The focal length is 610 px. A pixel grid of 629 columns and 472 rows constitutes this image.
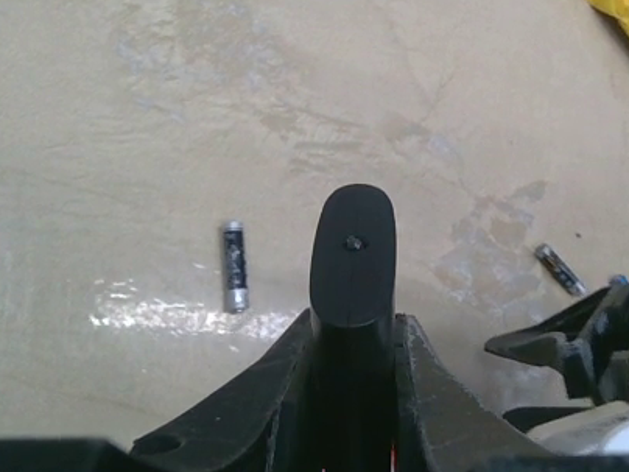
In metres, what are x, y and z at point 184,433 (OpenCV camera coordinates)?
(-0.016, 0.025, 0.080)

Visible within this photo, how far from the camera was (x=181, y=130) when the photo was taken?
12.15 inches

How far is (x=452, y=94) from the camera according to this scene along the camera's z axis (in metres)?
0.384

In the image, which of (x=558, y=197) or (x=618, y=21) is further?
(x=618, y=21)

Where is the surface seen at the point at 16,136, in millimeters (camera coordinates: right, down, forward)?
(-128, -43, 279)

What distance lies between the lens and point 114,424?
0.883ft

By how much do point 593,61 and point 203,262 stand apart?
345 mm

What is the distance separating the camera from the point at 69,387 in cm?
26.6

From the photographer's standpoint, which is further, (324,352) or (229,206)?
(229,206)

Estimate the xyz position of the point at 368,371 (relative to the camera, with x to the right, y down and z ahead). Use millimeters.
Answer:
(9, 22, 99)

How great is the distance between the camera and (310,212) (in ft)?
1.070

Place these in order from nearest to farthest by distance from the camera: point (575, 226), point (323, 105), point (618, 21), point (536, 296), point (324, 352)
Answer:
point (324, 352) → point (323, 105) → point (536, 296) → point (575, 226) → point (618, 21)

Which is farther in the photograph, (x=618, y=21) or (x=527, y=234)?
(x=618, y=21)

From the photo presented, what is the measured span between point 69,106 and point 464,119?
0.749ft

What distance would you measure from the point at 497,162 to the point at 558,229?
0.064 metres

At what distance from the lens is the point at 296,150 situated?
1.086ft

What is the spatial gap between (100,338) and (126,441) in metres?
0.045

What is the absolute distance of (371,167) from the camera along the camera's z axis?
34.7 cm

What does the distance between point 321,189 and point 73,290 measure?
0.130 metres

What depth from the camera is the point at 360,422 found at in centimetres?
10.6

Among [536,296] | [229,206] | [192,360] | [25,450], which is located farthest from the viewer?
[536,296]

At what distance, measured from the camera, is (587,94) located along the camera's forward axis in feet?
1.437

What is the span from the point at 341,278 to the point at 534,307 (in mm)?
307
